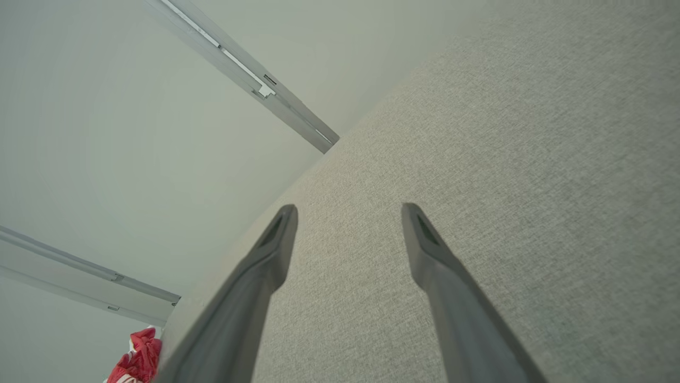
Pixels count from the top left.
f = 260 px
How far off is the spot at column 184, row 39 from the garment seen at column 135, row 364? Approximately 669 mm.
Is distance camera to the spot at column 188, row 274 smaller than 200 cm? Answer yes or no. Yes.
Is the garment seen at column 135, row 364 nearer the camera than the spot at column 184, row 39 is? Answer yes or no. Yes.
